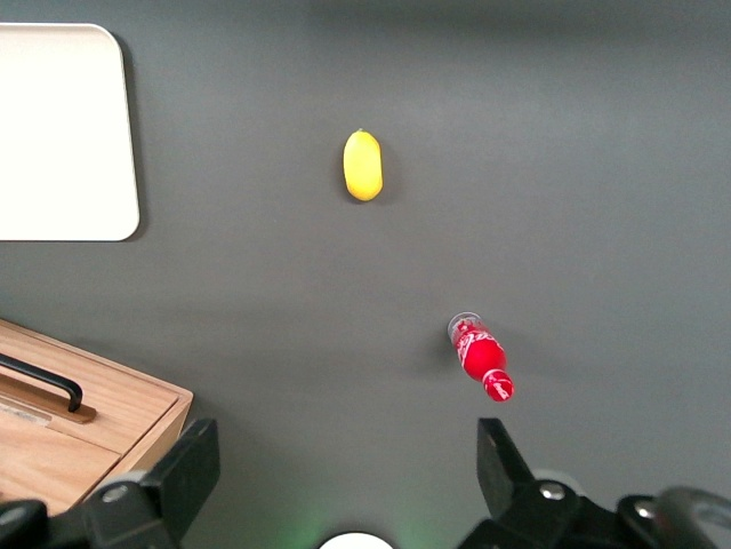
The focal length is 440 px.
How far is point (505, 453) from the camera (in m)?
0.11
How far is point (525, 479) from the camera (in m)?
0.10
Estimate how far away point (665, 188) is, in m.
0.59
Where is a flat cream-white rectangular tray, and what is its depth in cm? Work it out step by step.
Position in the image: (57, 133)
Edge pixels: (70, 24), (70, 240)
Span in the image = 240 - 24 = 216 px
True span ~ 27.2 cm
Depth = focal length * true span / span in the image = 440 * 27.2 / 216 = 55.4 cm
